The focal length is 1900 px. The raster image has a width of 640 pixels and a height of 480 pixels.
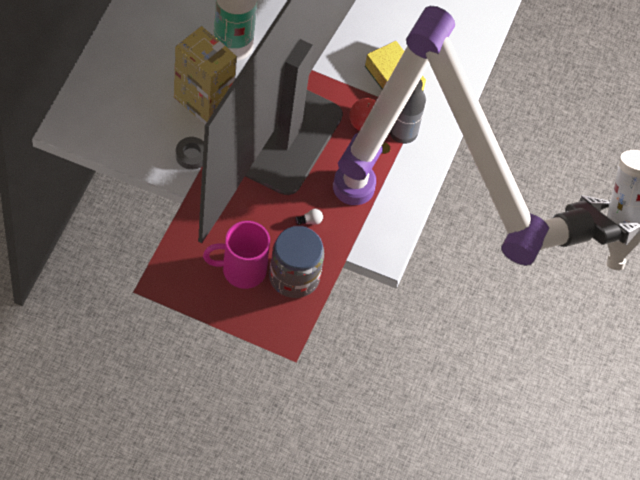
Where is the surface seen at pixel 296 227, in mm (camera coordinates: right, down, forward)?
(-40, -22, 3279)

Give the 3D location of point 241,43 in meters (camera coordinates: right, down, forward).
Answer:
(-0.145, -0.364, 3.524)

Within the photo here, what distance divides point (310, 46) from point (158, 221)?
103.8 centimetres

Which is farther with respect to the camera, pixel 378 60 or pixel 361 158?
pixel 378 60

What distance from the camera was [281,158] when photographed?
11.360 feet

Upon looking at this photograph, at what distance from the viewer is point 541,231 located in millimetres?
2982

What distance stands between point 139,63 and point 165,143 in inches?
7.12

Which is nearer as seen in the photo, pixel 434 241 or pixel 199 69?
pixel 199 69

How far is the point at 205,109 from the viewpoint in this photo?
345.0cm

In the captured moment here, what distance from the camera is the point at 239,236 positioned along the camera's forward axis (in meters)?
3.32

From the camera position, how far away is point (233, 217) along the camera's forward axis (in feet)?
11.18

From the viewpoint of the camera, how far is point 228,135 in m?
3.10

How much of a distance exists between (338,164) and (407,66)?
0.37m

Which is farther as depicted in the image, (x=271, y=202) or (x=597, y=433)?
(x=597, y=433)

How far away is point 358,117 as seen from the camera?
3474 mm

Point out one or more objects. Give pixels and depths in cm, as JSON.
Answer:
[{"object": "mug", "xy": [243, 254], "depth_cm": 336.7}, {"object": "monitor", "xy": [272, 111], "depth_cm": 333.1}]

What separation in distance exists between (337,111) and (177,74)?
30.7 cm

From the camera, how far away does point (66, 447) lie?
12.869ft
